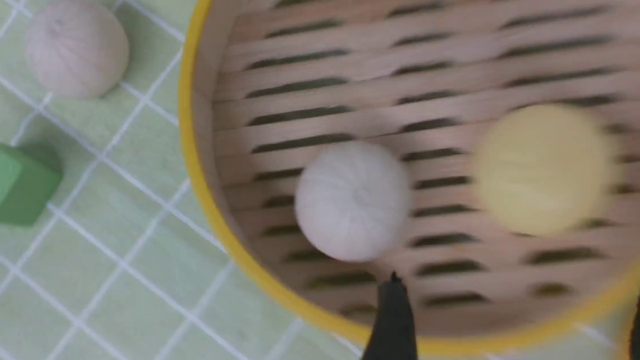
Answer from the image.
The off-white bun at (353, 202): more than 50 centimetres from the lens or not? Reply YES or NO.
NO

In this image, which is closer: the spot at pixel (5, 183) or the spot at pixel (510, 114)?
spot at pixel (510, 114)

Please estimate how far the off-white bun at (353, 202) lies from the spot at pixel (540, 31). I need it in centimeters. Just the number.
12.9

